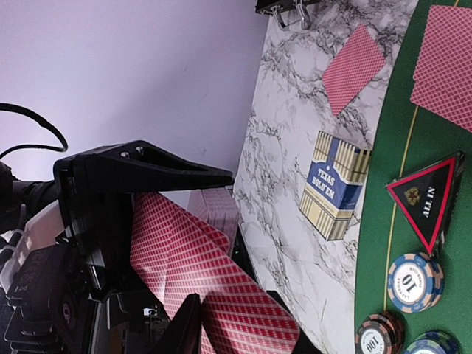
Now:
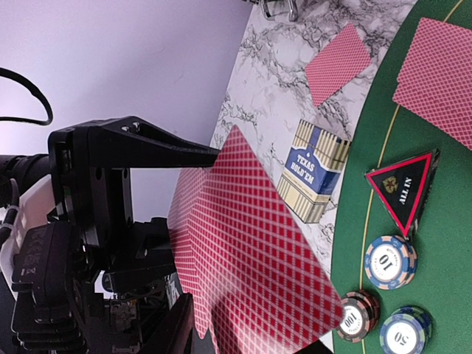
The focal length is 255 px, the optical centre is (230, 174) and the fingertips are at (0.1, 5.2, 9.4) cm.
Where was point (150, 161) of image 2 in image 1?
[146, 185]
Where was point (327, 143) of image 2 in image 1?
[346, 154]
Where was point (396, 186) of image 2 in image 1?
[419, 197]
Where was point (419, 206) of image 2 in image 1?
[444, 218]
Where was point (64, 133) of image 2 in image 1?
[67, 162]
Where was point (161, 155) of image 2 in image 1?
[157, 179]
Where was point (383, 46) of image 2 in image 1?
[395, 43]
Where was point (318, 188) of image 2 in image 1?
[339, 203]
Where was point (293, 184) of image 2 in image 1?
[315, 200]
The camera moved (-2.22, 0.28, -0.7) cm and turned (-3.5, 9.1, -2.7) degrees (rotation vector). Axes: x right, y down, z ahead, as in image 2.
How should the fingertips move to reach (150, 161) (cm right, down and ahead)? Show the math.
In image 1: (146, 185)
Lens distortion: small
Corrected for the turn = (146, 185) rotated by (3.5, -9.1, 2.7) degrees = (98, 164)
Shift in x = 98 − 150 = -52 px
Pixels from centre = 98 − 230 = -132 px
Depth = (focal length × move right − pixels from centre × move ahead) ÷ shift = (255 × (-2.22) − (-132) × (-0.7)) ÷ (-52) = (-566.1 − 92.4) ÷ (-52) = -658.5 ÷ (-52) = 12.7 cm
Right of the camera = (x − centre x) × depth ÷ focal length = (150 − 230) × 12.7 ÷ 255 = -4.0 cm
Down from the camera = (y − centre y) × depth ÷ focal length = (161 − 174) × 12.7 ÷ 255 = -0.6 cm
Offset = (right, down, depth) − fingertips = (-4.0, -0.6, 12.7) − (0.1, 5.2, 9.4) = (-4.1, -5.8, 3.3) cm
Would closing now pinch that exact spot? no
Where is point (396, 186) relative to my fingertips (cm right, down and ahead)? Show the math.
In image 1: (419, 197)
Lens distortion: too large to triangulate
Depth ≈ 15.8 cm
Right of the camera ≈ 12.1 cm
Down from the camera ≈ 0.8 cm
Offset = (right, down, depth) − fingertips = (12.1, 0.8, 15.8) − (0.1, 5.2, 9.4) = (12.0, -4.4, 6.4) cm
Would closing now pinch that exact spot? no
